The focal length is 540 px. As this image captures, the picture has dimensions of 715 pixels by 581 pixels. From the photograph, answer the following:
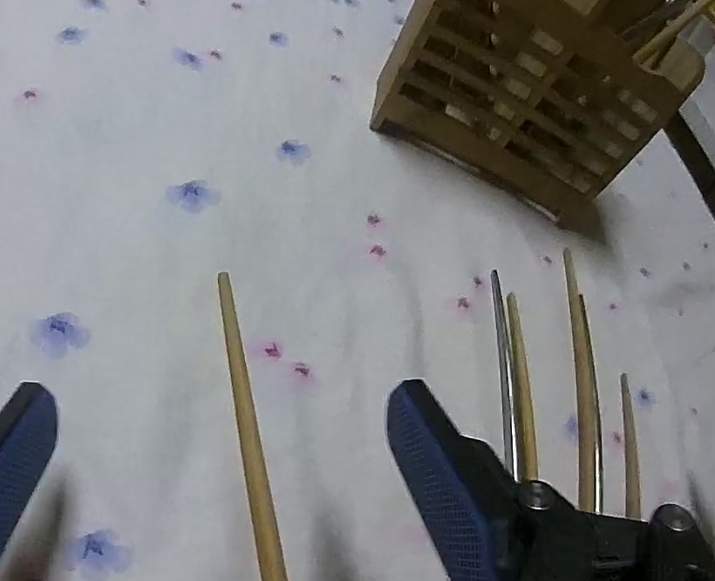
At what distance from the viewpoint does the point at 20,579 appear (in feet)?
0.366

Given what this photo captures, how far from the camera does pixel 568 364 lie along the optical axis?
0.258 m

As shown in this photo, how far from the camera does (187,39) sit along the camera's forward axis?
0.852ft

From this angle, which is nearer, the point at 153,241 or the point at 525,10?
the point at 153,241

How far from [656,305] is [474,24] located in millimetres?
221

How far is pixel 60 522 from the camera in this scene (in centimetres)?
12.6

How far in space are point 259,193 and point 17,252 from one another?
0.103m

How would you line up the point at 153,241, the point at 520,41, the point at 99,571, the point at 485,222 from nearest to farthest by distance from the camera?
the point at 99,571
the point at 153,241
the point at 520,41
the point at 485,222

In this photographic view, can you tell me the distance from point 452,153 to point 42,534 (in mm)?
268

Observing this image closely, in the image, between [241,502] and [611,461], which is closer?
[241,502]

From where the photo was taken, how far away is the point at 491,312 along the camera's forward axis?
0.818 feet

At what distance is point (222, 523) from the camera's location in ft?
0.489

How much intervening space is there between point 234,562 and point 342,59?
27.9 cm

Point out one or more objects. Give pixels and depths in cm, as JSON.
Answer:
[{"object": "single wooden chopstick", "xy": [270, 538], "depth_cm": 15.3}, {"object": "wooden slatted utensil holder", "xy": [532, 85], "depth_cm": 25.1}]

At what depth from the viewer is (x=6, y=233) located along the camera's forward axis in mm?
159

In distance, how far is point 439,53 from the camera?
24.6 centimetres

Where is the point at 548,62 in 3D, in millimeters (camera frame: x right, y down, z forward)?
(101, -107, 239)

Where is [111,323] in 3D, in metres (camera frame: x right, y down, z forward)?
(-0.080, 0.012, 0.164)
